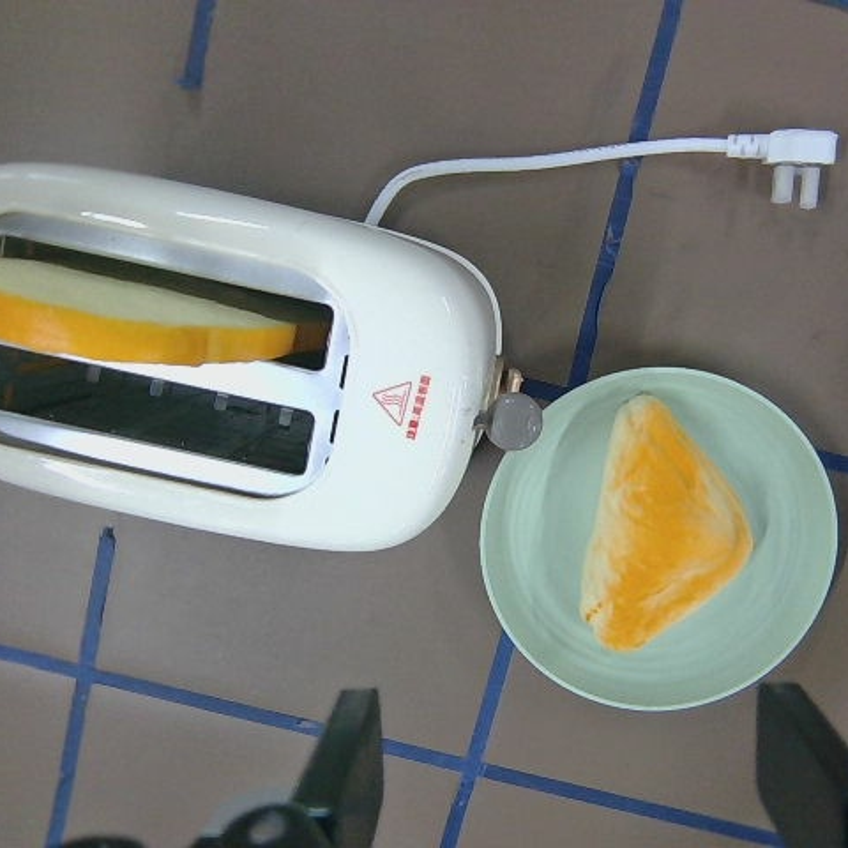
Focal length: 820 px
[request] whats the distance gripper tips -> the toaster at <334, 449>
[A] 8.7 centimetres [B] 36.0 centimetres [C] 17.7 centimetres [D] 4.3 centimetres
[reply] C
